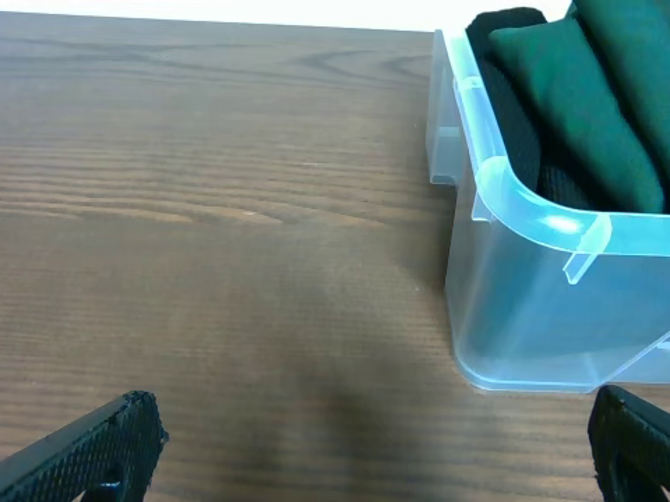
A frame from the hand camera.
In the left-right direction, the container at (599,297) is displaced from the claw by 8.8 centimeters to the right.
Only counting the approach direction, the container is forward of the fingertip plane by 7.3 centimeters.
